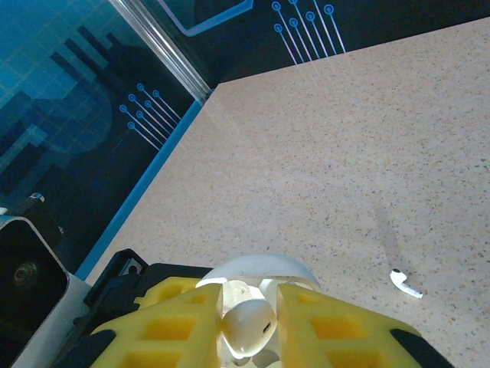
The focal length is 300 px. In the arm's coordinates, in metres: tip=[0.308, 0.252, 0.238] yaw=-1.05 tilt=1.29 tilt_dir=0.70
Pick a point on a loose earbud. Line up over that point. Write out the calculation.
Loose earbud: pixel (398, 280)
Where the gripper would land: (250, 298)
Offset right in the picture ≈ 0.029 m
Offset up in the picture ≈ 0.092 m
Picture right, in the arm's axes = (cos(yaw), sin(yaw)) = (cos(-1.05), sin(-1.05)) = (0.498, -0.867)
Picture up, in the arm's axes = (-sin(yaw), cos(yaw)) = (0.867, 0.498)
Move = offset right * picture right + offset up * picture up = 0.029 * (0.498, -0.867) + 0.092 * (0.867, 0.498) = (0.094, 0.021) m
Goal = tip + move = (0.308, 0.252) + (0.094, 0.021) = (0.402, 0.273) m
Distance to move = sqrt(0.094^2 + 0.021^2) = 0.096 m
Already lined up (within 0.02 m)? 0.096 >= 0.02, so no
